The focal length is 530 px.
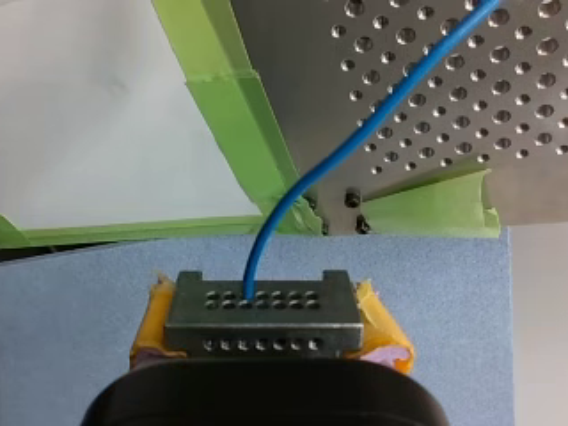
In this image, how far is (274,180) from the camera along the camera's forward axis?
36.4 centimetres

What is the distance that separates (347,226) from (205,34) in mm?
176

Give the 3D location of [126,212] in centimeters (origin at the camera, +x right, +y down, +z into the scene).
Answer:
(-12.9, -0.1, 43.2)

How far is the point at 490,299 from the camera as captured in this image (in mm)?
478

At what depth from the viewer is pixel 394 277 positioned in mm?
474

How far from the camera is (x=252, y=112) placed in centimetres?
31.6

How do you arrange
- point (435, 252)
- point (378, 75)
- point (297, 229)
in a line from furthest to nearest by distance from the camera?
point (435, 252), point (297, 229), point (378, 75)

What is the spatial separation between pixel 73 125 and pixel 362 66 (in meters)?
0.20

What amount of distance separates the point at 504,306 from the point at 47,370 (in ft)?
1.59

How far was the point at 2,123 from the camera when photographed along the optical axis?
0.37 meters

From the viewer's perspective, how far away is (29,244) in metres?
0.50

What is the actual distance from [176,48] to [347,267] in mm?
255

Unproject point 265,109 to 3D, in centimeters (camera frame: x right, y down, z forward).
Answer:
(-1.1, -6.0, 31.2)

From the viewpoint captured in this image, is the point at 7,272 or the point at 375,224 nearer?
the point at 375,224

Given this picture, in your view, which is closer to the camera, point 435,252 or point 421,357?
point 435,252

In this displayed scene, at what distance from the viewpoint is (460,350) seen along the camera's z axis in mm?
527

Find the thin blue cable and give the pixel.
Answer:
(309, 181)

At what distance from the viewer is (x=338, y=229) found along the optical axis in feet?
1.30
